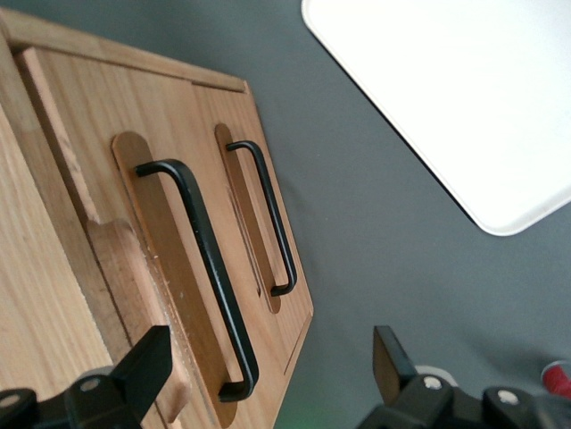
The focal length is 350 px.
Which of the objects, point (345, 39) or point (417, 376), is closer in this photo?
point (417, 376)

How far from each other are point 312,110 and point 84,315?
357 mm

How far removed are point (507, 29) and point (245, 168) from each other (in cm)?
31.9

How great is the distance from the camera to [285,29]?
426mm

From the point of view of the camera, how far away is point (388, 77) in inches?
16.09

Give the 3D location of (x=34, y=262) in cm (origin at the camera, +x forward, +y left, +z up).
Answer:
(16.9, 12.7, -2.4)

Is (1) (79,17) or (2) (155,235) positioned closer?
(2) (155,235)

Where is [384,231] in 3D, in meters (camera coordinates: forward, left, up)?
(0.463, -0.127, -0.022)

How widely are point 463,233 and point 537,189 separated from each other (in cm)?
9.5

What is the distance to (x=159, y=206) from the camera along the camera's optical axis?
219mm

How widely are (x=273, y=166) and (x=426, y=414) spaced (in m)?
0.42

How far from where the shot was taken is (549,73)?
367 millimetres

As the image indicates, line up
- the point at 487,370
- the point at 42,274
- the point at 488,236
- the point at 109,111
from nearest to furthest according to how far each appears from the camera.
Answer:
the point at 42,274
the point at 109,111
the point at 488,236
the point at 487,370

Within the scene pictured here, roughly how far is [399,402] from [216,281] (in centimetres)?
14.7

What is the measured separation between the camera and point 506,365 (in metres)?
0.47

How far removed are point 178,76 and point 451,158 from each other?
31.8cm

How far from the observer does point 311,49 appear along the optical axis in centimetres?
42.4

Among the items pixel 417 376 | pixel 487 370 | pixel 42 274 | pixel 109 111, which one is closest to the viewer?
pixel 417 376

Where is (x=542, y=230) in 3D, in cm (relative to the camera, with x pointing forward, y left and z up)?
(41.1, -30.5, -1.8)

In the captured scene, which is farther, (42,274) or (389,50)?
(389,50)

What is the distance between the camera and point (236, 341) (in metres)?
0.22

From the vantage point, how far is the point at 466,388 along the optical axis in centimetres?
49.3

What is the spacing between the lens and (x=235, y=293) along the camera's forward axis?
0.990ft
